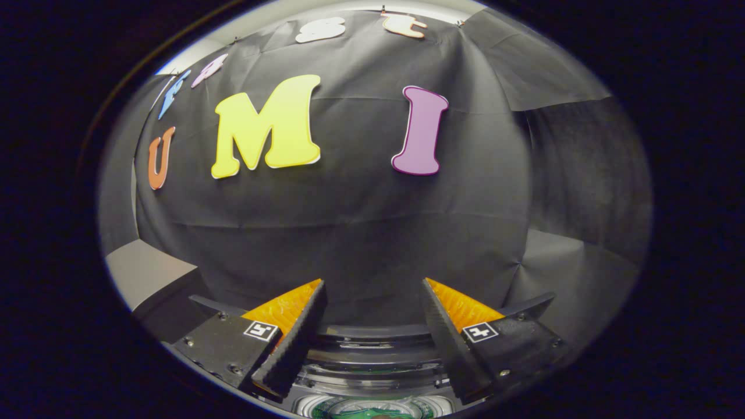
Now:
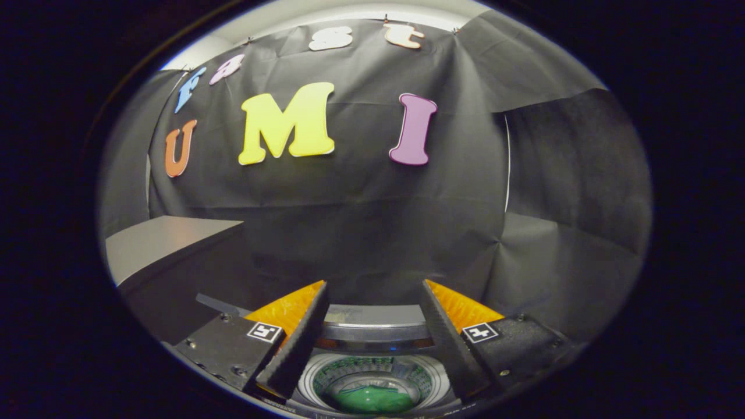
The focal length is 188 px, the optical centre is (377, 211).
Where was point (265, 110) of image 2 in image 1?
[239, 112]
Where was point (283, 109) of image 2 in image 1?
[258, 110]
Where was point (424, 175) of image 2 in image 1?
[434, 187]
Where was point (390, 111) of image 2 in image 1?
[391, 107]
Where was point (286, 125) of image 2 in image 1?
[261, 129]
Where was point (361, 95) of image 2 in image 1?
[354, 88]
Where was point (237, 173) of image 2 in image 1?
[212, 188]
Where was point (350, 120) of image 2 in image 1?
[341, 119]
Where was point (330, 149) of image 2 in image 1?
[316, 157]
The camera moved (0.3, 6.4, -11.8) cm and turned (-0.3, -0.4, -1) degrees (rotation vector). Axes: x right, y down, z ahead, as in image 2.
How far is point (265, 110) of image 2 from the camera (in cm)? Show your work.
Match in image 1: (239, 112)
Lens distortion: too large to triangulate
Depth by eye: about 46.7 cm
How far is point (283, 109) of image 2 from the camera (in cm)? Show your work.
Match in image 1: (258, 110)
Lens distortion: too large to triangulate
Depth by eye: about 47.6 cm
